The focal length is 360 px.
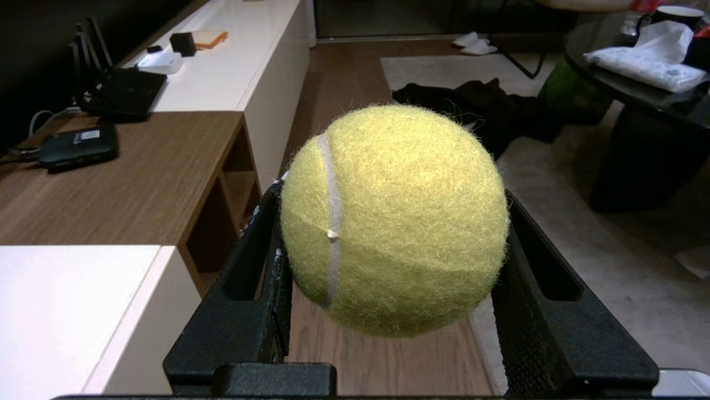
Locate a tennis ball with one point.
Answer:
(393, 220)

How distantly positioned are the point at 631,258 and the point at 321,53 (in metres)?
1.803

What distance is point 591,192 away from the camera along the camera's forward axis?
3.482 ft

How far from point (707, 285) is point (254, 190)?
1.116 metres

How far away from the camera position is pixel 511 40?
2.233 meters

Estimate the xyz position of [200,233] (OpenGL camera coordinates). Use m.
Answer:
(-0.302, -0.066, -0.704)

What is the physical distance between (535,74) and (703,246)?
1186 mm

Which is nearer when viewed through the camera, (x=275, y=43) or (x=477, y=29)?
(x=275, y=43)

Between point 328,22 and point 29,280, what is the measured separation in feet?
7.694

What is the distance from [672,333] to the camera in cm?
79.0

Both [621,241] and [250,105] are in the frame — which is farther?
[621,241]

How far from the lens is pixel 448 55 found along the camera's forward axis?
2094 mm

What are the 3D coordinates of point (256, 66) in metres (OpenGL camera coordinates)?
(-0.246, 0.330, -0.904)

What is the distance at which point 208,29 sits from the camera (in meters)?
1.120

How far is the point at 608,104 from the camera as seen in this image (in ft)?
4.656

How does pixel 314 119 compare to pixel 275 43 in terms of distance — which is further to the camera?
pixel 314 119

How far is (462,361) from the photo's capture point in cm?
75.4

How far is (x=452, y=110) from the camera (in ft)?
4.891
